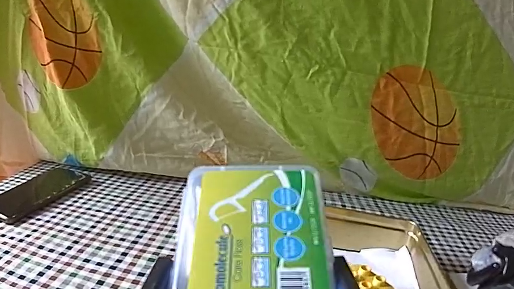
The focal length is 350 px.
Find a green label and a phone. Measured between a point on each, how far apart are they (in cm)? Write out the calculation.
Green label: pixel (258, 279), depth ≈ 10.0 cm
Phone: pixel (38, 191), depth ≈ 38.6 cm
Offset in the image plane ≈ 27.5 cm
Depth offset = 38.6 - 10.0 = 28.6 cm
Total distance = √(offset in the image plane² + depth offset²) = √(27.5² + 28.6²) = 39.7 cm
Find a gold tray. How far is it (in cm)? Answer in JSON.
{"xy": [352, 230], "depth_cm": 34.3}
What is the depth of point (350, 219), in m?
0.341
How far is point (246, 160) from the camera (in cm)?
49.7
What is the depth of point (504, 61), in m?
0.400
